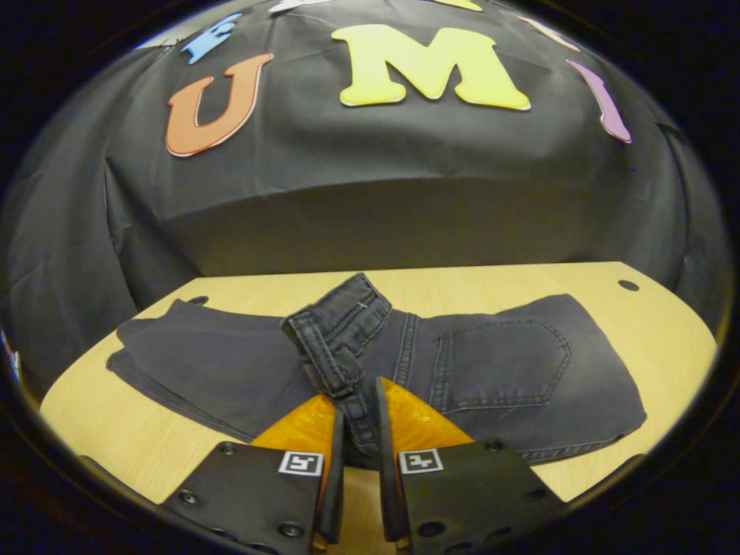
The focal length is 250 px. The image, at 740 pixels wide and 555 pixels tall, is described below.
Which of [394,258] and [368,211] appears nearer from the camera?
[368,211]

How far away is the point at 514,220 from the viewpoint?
0.397 m

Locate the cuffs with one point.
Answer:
(172, 339)

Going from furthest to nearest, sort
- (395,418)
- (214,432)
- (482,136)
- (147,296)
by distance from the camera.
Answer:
(147,296) → (482,136) → (214,432) → (395,418)

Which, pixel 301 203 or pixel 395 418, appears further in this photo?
pixel 301 203

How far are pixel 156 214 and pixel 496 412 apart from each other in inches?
26.04

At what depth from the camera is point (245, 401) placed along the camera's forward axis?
0.511 ft

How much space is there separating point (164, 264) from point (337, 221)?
44.4 centimetres

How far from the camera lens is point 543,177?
1.115ft

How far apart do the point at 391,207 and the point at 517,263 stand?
0.289 m

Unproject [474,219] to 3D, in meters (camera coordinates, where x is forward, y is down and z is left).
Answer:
(0.406, -0.119, -0.188)

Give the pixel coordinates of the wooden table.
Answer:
[118,432]

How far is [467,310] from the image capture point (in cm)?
31.1

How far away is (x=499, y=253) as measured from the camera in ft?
1.436

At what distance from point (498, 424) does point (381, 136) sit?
1.462ft

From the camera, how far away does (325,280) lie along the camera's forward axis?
1.511 feet

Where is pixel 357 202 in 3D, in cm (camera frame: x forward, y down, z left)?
(41.4, -14.9, 2.1)

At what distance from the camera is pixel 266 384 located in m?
0.173

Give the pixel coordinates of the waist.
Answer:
[334,339]

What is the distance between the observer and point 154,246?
41.8cm
